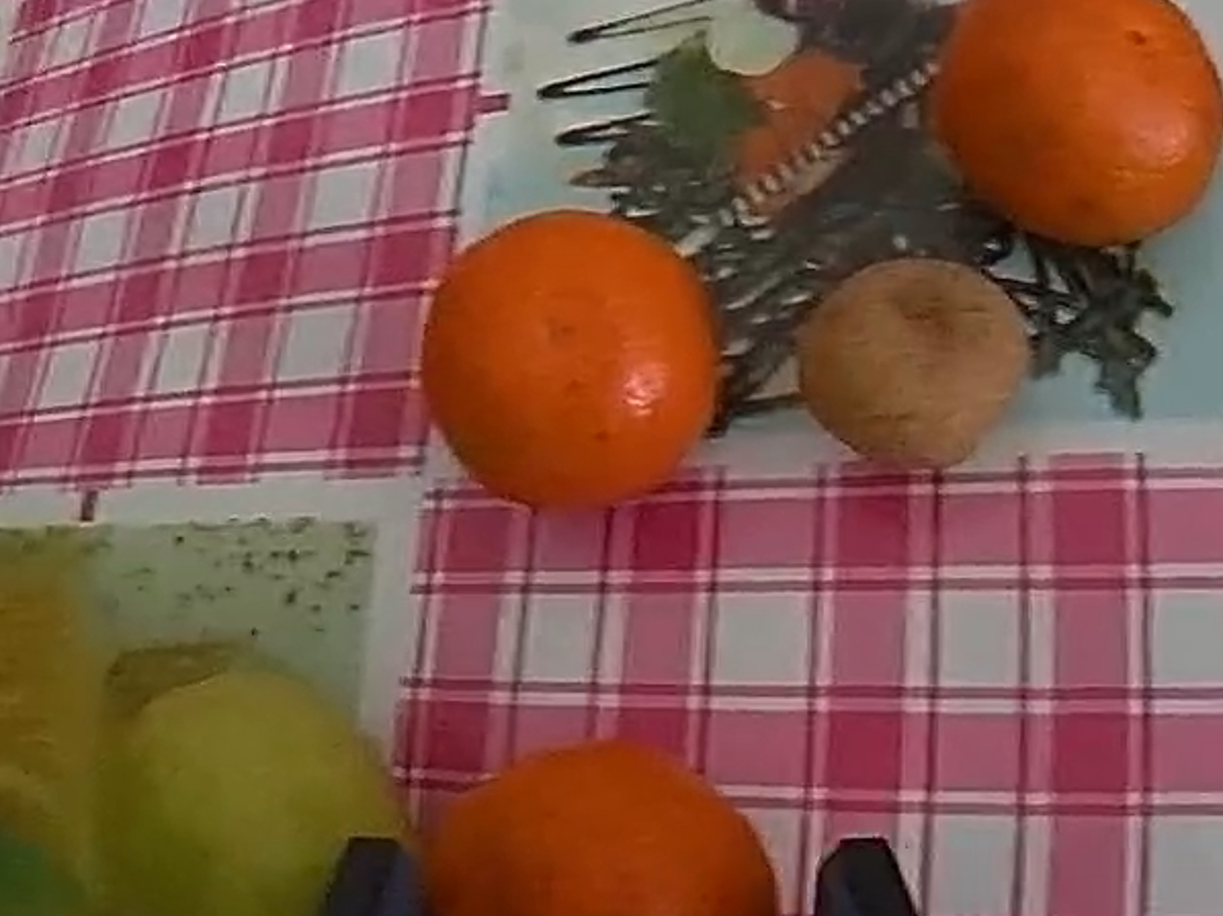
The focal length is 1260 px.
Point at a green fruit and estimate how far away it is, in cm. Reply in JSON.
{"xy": [240, 785], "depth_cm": 13.1}
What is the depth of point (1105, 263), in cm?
14.7
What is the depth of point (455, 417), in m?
0.14
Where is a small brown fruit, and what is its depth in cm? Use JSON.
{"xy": [912, 359], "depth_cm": 12.9}
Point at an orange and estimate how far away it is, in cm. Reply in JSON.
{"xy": [605, 904], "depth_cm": 11.0}
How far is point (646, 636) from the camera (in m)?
0.15
